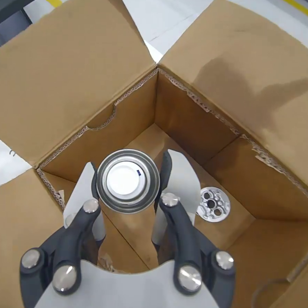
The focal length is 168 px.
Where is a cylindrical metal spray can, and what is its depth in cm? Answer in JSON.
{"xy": [127, 181], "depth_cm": 10.3}
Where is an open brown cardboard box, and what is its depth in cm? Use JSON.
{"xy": [56, 77], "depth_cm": 19.7}
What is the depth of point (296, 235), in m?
0.20
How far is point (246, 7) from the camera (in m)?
1.30
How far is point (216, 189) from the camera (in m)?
0.33
